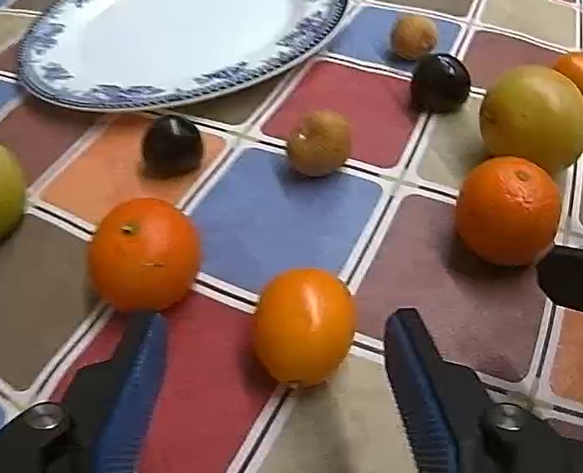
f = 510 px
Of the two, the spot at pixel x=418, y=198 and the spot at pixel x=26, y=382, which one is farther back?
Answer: spot at pixel x=418, y=198
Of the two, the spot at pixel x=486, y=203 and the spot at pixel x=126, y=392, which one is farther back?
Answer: spot at pixel x=486, y=203
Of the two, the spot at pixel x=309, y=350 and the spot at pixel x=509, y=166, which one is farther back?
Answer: spot at pixel x=509, y=166
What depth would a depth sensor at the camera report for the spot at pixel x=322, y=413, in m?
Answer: 0.155
